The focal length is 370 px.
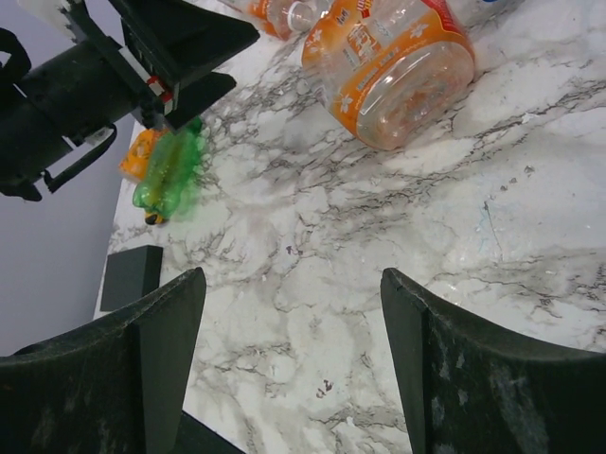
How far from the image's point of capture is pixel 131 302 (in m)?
0.555

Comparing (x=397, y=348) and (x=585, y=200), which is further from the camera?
(x=585, y=200)

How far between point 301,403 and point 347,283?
11.8 centimetres

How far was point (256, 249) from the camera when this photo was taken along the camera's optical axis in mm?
419

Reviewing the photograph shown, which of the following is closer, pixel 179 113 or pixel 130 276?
pixel 179 113

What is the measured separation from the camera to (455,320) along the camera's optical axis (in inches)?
3.54

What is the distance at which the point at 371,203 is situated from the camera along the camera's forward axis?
32.5cm

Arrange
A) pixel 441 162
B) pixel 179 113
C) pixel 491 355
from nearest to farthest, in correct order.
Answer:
1. pixel 491 355
2. pixel 441 162
3. pixel 179 113

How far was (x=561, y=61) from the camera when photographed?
243mm

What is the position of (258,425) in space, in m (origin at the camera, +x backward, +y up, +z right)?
(-0.364, -0.193, -0.047)

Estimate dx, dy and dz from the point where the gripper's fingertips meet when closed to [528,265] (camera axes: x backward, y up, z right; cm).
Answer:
(-8.5, -0.3, 14.7)

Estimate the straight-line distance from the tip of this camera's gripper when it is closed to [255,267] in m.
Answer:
0.271

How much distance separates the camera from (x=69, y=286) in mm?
725

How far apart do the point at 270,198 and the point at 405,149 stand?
168 mm

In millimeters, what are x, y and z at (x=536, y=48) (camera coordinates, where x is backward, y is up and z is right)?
(-256, 126, 161)

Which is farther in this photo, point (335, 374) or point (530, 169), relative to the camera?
point (335, 374)

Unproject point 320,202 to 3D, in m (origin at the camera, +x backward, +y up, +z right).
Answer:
(-0.366, 0.026, 0.014)

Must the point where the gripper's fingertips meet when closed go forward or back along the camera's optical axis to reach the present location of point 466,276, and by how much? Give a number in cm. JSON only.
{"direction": "forward", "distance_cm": 11.0}

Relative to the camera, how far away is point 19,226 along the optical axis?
2.186 feet

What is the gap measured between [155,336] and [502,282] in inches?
8.71

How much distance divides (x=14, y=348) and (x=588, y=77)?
89.1 cm

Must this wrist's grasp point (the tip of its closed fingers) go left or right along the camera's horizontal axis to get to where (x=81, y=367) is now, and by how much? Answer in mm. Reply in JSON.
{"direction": "left", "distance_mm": 36}

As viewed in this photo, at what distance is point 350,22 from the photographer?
1.076 ft

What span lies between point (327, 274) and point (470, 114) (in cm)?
17.8

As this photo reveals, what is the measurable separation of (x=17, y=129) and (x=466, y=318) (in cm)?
28.9

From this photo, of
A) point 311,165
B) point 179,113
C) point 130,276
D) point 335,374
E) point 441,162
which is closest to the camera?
point 441,162

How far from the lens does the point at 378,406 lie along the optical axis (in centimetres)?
28.4
